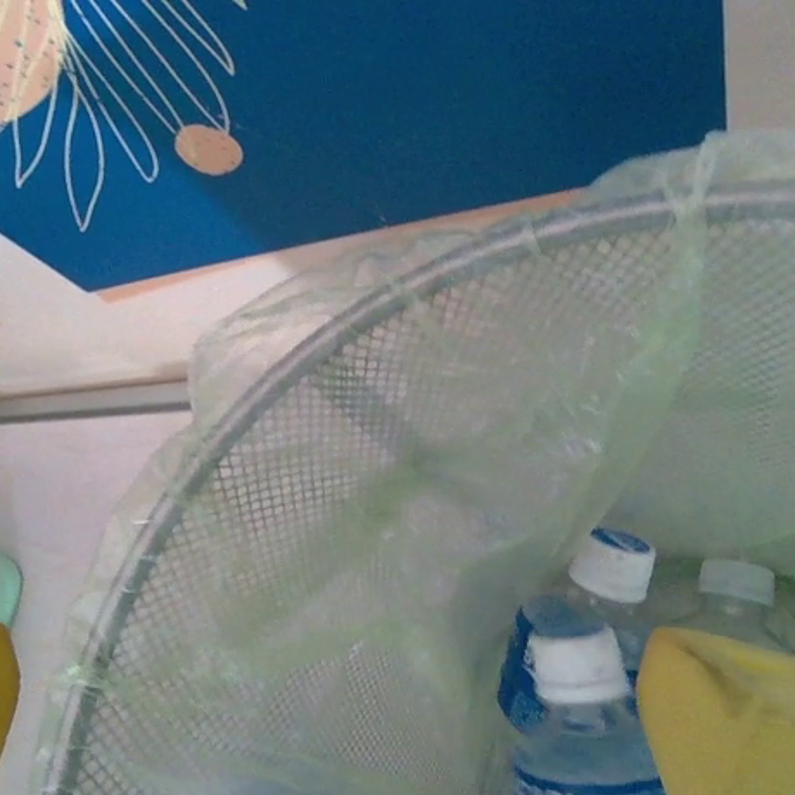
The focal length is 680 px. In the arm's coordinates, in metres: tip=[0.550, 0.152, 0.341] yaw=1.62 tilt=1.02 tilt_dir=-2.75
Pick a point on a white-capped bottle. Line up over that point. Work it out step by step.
White-capped bottle: pixel (585, 768)
Spot straight below the gripper: (570, 716)
Gap right in the image ≈ 0.002 m
Gap up in the image ≈ -0.016 m
Image right, in the arm's axes = (cos(yaw), sin(yaw)) = (cos(1.62), sin(1.62)) = (-0.049, 0.999)
Image up, in the arm's axes = (-sin(yaw), cos(yaw)) = (-0.999, -0.049)
Move = gap right × image right + gap up × image up = 0.002 × (-0.049, 0.999) + (-0.016) × (-0.999, -0.049) = (0.016, 0.003) m
Goal = tip + move = (0.550, 0.152) + (0.016, 0.003) = (0.566, 0.155) m
Length of the move = √(0.016² + 0.003²) = 0.016 m
Lined up before the move (within 0.02 m)? 0.016 < 0.02, so yes
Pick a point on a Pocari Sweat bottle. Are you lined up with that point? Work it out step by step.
Pocari Sweat bottle: pixel (610, 566)
Spot straight below the gripper: (570, 716)
Gap right in the image ≈ 0.017 m
Gap up in the image ≈ 0.058 m
Image right, in the arm's axes = (cos(yaw), sin(yaw)) = (cos(1.62), sin(1.62)) = (-0.049, 0.999)
Image up, in the arm's axes = (-sin(yaw), cos(yaw)) = (-0.999, -0.049)
Move = gap right × image right + gap up × image up = 0.017 × (-0.049, 0.999) + 0.058 × (-0.999, -0.049) = (-0.059, 0.014) m
Goal = tip + move = (0.550, 0.152) + (-0.059, 0.014) = (0.491, 0.166) m
Length of the move = √((-0.059)² + 0.014²) = 0.061 m
Lined up (within 0.02 m)? 0.061 ≥ 0.02, so no
